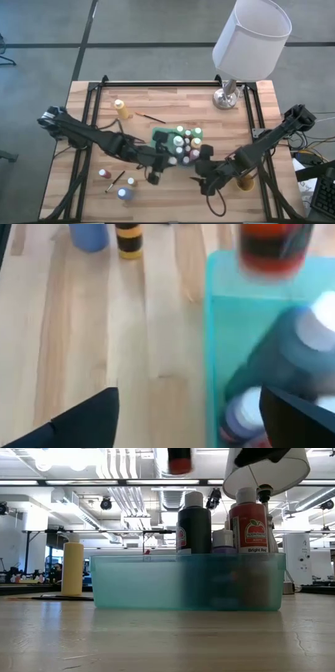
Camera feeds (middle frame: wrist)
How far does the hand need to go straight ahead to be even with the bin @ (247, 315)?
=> 24.0 cm or so.
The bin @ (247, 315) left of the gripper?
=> No
